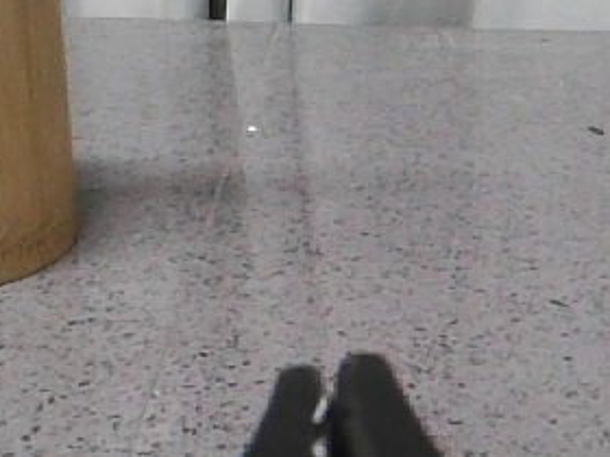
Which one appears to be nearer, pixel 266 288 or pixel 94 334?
pixel 94 334

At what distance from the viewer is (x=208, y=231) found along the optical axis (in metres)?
0.396

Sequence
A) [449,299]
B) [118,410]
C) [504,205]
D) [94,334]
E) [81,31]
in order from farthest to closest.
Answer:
[81,31] > [504,205] > [449,299] > [94,334] > [118,410]

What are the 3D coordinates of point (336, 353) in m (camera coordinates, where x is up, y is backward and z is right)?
(-0.037, -0.322, 0.009)

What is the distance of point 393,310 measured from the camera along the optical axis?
34.5cm

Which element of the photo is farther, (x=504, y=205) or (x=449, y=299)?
(x=504, y=205)

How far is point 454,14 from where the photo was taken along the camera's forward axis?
0.708 meters

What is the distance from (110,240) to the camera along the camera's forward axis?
1.273 ft

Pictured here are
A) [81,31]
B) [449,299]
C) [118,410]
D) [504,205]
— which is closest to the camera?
[118,410]

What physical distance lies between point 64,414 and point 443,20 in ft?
1.580

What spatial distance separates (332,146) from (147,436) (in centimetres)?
21.9

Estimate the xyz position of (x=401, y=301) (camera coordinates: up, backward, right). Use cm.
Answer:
(-2.4, -35.1, 3.2)

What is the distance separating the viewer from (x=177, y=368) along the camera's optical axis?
31.4cm

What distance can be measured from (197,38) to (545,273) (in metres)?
0.332

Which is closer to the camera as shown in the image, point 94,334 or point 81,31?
point 94,334

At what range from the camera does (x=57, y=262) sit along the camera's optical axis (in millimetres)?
371

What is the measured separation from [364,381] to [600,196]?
343 millimetres

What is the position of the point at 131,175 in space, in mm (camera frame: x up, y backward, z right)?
(22, -445, -72)

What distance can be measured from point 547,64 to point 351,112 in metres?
0.142

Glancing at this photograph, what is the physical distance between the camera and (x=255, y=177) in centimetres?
44.5

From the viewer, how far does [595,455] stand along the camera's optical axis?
11.00 inches

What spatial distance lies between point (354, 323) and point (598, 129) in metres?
0.220

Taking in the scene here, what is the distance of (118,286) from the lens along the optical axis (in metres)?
0.356
